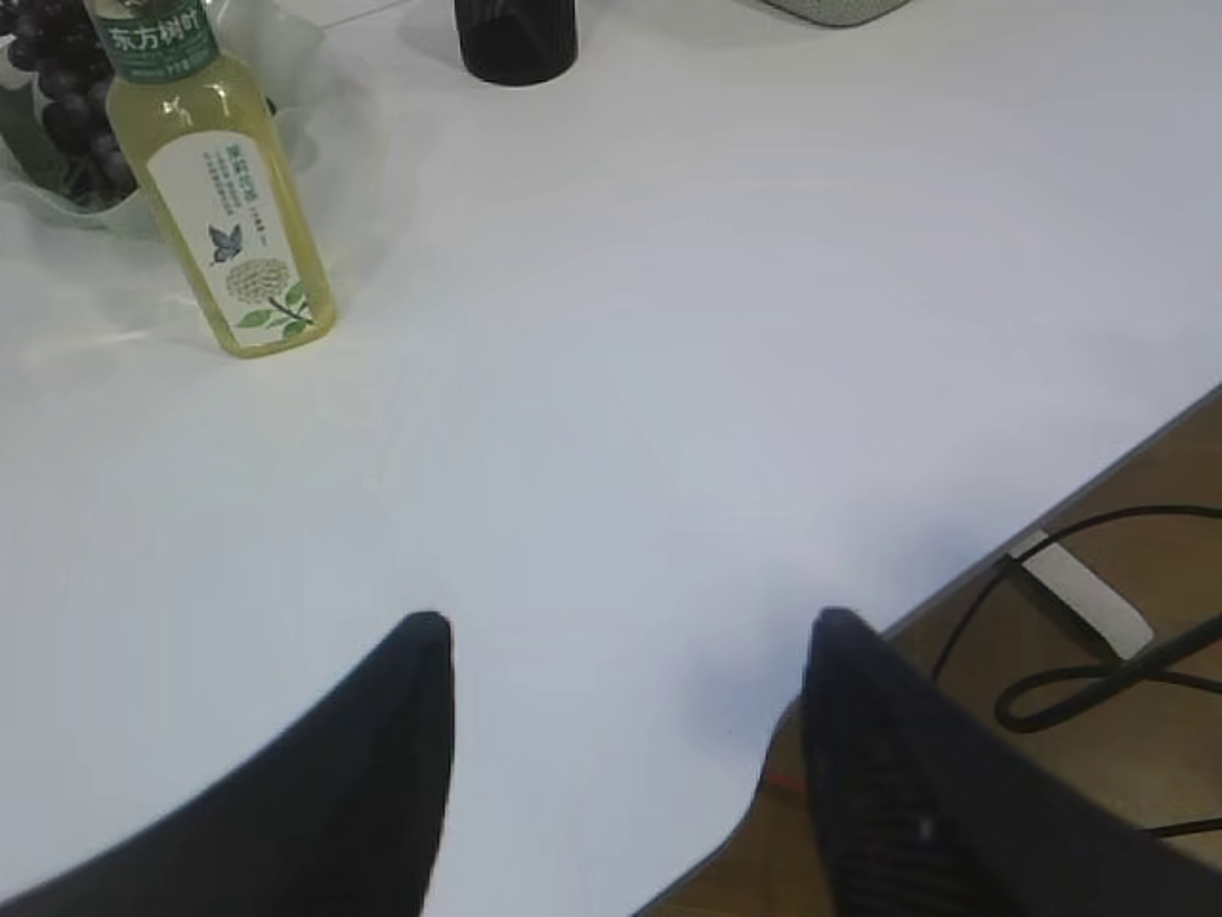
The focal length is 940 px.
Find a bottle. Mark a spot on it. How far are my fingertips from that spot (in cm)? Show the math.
Where the fingertips would meet: at (629, 674), depth ≈ 12.0 cm
Bottle: at (188, 113), depth ≈ 37.8 cm
Forward = object depth - fingertip depth = 37.8 - 12.0 = 25.8 cm
Right of the fingertips ≈ -17.2 cm
Down from the fingertips ≈ -15.7 cm
Straight-line distance = √(forward² + right² + down²) = √(25.8² + (-17.2)² + (-15.7)²) = 34.8 cm
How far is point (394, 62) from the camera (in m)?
0.648
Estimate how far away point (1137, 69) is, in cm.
61.9
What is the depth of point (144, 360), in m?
0.479
